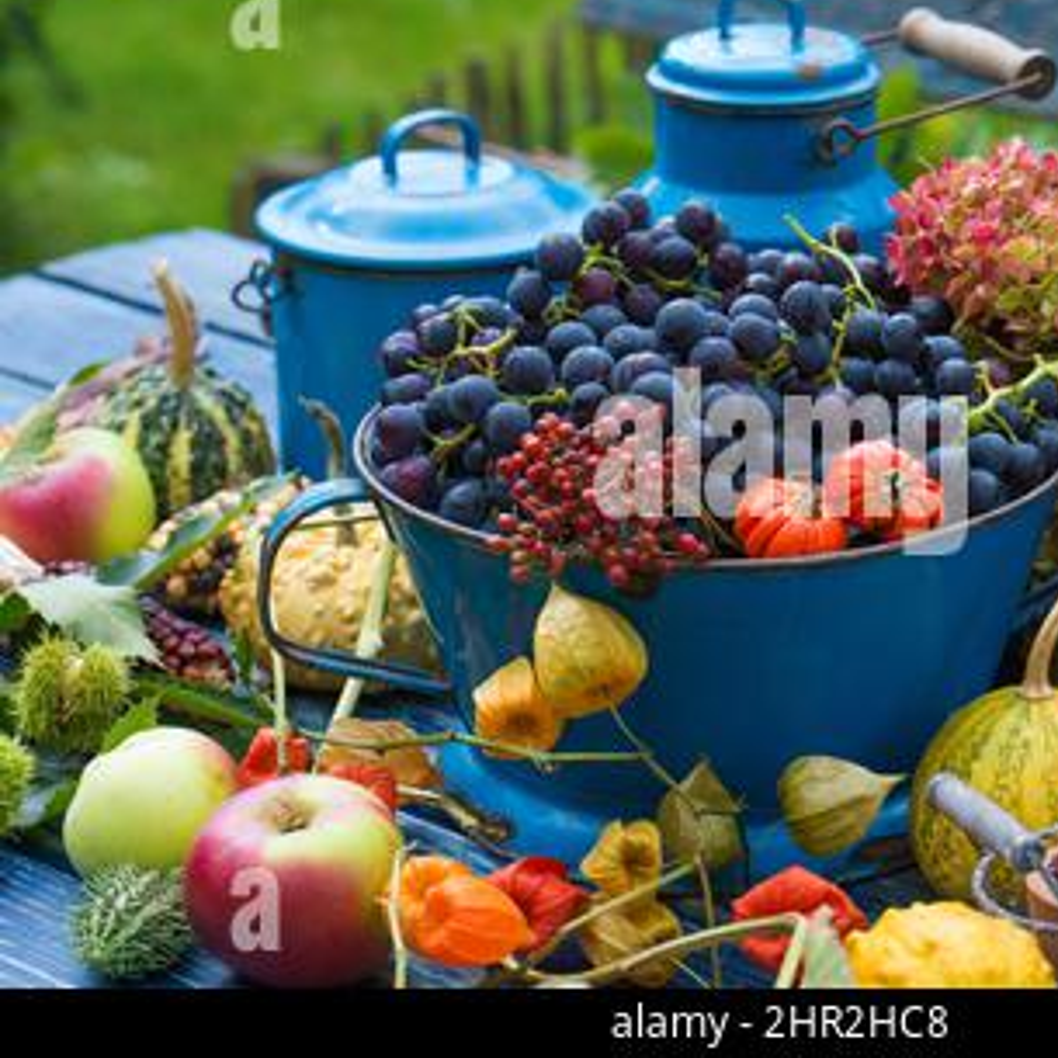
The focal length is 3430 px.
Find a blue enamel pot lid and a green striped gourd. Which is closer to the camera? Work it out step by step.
Blue enamel pot lid: pixel (421, 206), depth ~ 165.3 cm
Green striped gourd: pixel (1025, 757), depth ~ 136.9 cm
Comparison: 136.9 < 165.3
Closer: green striped gourd
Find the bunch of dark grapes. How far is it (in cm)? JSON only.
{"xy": [712, 331], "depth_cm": 138.9}
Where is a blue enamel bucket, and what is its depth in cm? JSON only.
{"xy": [719, 660], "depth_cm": 134.9}
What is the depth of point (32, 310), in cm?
204.2
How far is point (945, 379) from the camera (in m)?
1.404
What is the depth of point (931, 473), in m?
1.361
